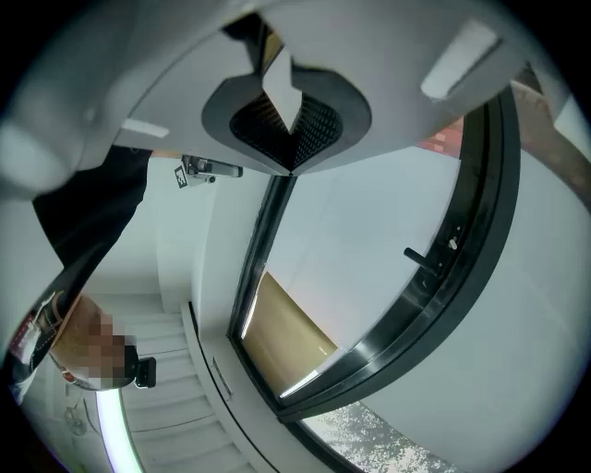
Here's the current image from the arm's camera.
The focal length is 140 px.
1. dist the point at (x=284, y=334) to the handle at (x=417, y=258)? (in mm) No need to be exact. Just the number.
733
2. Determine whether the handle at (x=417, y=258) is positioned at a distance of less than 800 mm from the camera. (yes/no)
Yes.
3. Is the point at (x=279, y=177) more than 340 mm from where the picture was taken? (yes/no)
Yes.
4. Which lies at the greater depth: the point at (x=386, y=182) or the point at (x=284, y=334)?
point at (x=284, y=334)
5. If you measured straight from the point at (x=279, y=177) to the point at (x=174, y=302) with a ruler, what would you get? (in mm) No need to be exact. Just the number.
1577
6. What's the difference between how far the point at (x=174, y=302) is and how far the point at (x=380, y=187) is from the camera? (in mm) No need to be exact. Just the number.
671
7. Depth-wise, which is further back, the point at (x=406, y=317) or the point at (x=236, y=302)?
point at (x=236, y=302)
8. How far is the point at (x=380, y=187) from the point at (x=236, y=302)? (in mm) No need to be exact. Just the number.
1172
